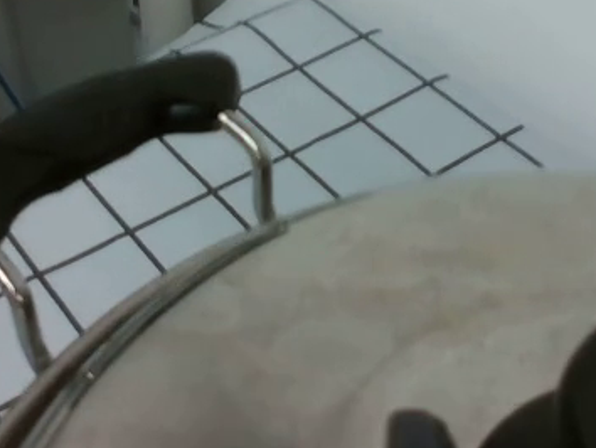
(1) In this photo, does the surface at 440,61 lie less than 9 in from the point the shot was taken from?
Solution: no
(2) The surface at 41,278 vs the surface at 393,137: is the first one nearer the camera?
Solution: yes
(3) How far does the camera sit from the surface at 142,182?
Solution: about 16.6 in
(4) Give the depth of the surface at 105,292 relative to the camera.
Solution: about 15.0 in
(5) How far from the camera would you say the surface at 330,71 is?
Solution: about 19.0 in
